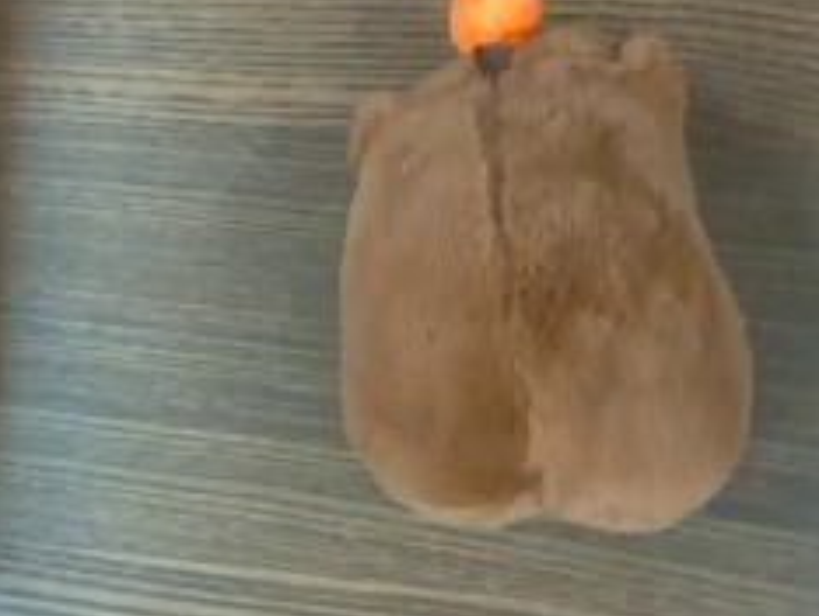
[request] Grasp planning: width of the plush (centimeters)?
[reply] 7.5
